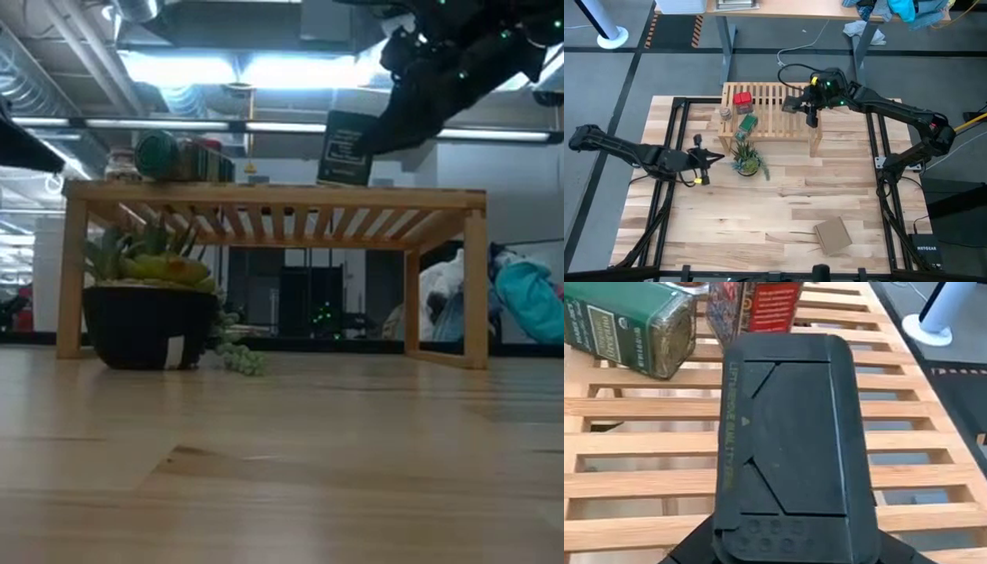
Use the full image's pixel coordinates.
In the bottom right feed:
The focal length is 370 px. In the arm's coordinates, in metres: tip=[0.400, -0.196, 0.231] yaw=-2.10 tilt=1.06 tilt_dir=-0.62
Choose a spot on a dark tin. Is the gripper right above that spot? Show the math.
Dark tin: at (794, 456)
Spot straight below the gripper: (777, 526)
Gap right in the picture ~ -0.007 m (measured parallel to the ground, though from here the point appears right of the landing spot)
Gap up in the picture ~ -0.009 m (measured parallel to the ground, though from here the point appears above the landing spot)
Picture right, in the arm's axes = (cos(yaw), sin(yaw)) = (cos(-2.10), sin(-2.10)) = (-0.505, -0.863)
Picture up, in the arm's axes = (-sin(yaw), cos(yaw)) = (0.863, -0.505)
Move = gap right * picture right + gap up * picture up = -0.007 * (-0.505, -0.863) + (-0.009) * (0.863, -0.505) = (-0.004, 0.011) m
Target = tip + move = (0.400, -0.196) + (-0.004, 0.011) = (0.396, -0.185) m
Length of the move = sqrt((-0.004)**2 + 0.011**2) = 0.012 m
Lined up (within 0.02 m)? 0.012 < 0.02, so yes
